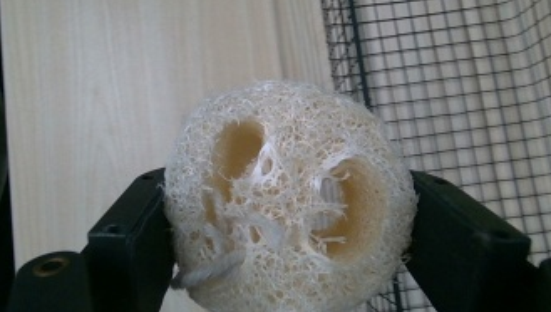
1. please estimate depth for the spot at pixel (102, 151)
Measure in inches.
approx. 10.2 in
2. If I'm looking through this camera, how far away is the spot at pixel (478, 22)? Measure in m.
approx. 0.284 m
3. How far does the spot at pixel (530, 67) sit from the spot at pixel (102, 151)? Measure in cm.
approx. 32.1 cm
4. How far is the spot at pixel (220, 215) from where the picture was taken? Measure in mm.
approx. 71 mm
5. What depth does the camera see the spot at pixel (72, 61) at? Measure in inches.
approx. 10.5 in
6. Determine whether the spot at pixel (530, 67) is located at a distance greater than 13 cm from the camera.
yes
